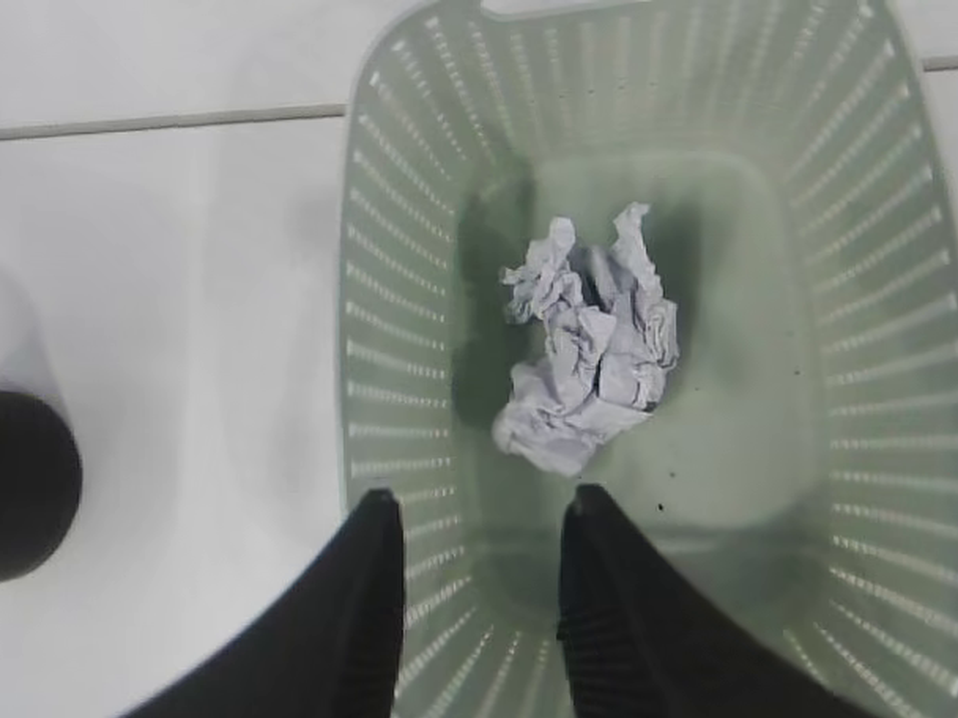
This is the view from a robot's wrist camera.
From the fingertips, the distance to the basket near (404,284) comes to 0.144 meters.
